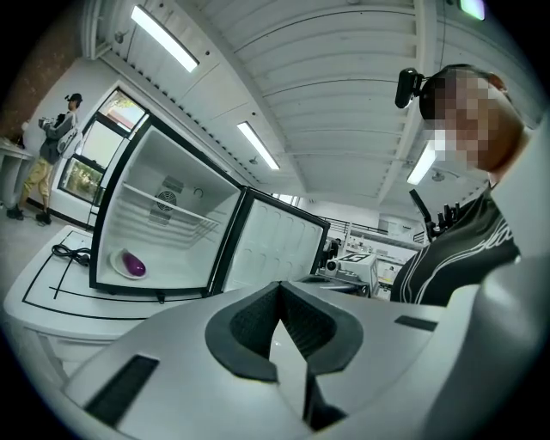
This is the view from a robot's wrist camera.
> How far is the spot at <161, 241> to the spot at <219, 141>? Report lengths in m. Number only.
3.39
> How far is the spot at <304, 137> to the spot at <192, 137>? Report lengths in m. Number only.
2.64
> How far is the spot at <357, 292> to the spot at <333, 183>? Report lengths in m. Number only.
3.39
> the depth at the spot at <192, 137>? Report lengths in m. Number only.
2.52
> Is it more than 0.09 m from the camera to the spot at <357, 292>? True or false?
true
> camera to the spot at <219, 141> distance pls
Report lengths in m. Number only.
2.92
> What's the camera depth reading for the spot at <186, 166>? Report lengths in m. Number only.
0.38
